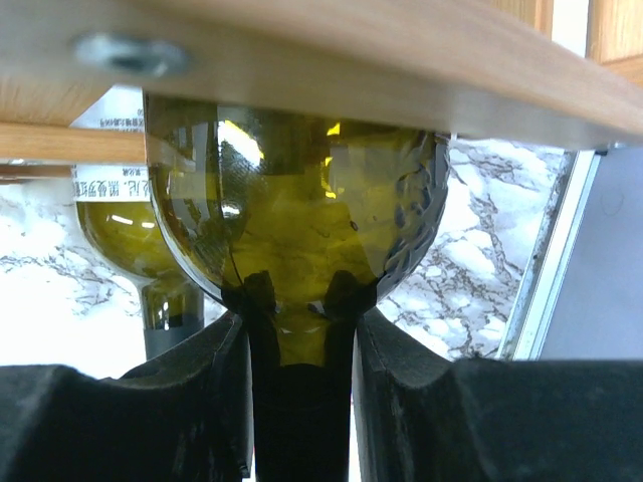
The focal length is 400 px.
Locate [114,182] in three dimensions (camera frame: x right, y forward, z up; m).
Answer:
(-0.080, 0.149, 0.023)

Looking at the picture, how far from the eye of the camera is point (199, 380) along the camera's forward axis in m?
0.07

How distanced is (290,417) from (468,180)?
0.648 ft

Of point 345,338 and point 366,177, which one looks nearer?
point 366,177

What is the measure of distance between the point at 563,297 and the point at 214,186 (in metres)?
0.28

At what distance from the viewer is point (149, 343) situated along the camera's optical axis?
0.19 meters

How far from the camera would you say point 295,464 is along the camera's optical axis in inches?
3.94

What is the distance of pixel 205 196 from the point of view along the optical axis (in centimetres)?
7.8

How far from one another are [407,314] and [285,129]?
0.21m

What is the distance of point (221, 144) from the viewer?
0.241 feet

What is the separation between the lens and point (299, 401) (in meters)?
0.10

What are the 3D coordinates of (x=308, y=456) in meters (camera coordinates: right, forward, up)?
(-0.004, 0.099, -0.054)

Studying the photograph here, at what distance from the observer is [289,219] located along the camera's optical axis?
76 millimetres

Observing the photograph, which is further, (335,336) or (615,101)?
(335,336)

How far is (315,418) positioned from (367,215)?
0.05 m

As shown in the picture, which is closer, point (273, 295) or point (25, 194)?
point (273, 295)

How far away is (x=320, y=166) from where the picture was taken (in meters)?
0.07

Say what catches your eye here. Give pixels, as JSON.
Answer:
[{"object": "rack slat", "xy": [332, 60]}]
